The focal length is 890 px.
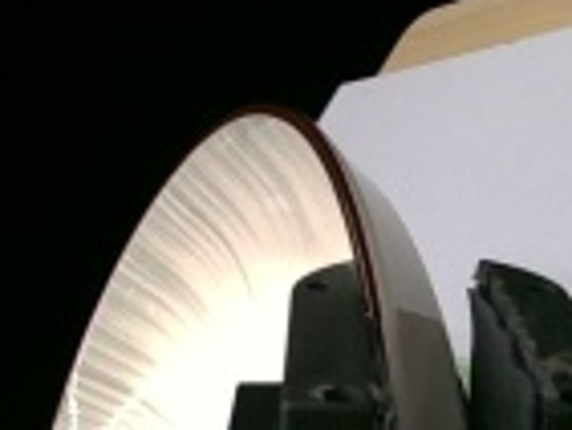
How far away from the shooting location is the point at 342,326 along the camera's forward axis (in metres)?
0.085

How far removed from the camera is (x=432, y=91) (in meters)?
0.586

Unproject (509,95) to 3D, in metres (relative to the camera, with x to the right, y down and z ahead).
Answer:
(0.130, -0.069, 0.512)

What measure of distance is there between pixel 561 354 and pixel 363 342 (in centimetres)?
1.8

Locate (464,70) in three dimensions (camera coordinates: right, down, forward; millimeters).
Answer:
(116, -92, 568)

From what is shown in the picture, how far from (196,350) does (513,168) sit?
315 millimetres

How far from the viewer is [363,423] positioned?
0.233 feet

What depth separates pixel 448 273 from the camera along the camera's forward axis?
0.456 meters

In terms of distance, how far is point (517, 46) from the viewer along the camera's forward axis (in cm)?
53.6

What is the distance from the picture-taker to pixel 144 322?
0.202 meters

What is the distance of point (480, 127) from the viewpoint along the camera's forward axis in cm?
51.5

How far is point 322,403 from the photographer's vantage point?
0.236 feet

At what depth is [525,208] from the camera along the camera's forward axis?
1.439 feet

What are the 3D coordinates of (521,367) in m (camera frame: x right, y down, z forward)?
(0.022, 0.014, 0.079)
